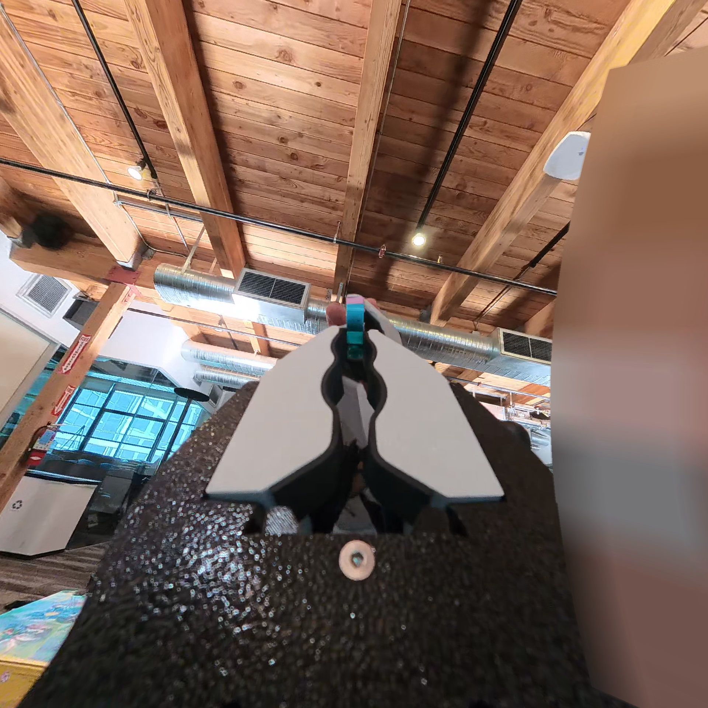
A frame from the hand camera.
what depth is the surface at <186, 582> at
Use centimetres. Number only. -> 4.7
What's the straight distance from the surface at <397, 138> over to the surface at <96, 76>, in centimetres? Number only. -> 222.3
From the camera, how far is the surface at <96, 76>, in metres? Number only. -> 2.144
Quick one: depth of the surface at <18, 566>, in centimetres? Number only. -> 283.7
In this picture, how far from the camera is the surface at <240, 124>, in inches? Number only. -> 89.4
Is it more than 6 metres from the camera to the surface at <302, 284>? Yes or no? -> No.
